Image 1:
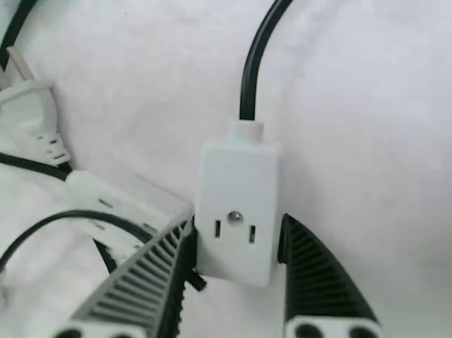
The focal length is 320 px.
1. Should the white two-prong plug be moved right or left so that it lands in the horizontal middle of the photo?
right
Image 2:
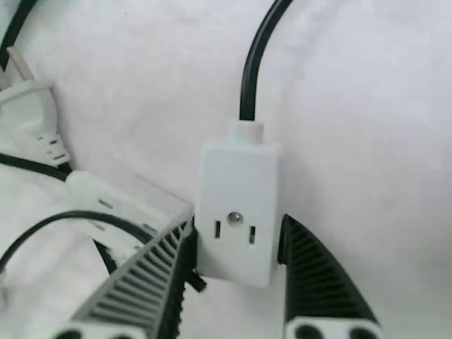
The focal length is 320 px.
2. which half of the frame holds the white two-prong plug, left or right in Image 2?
left
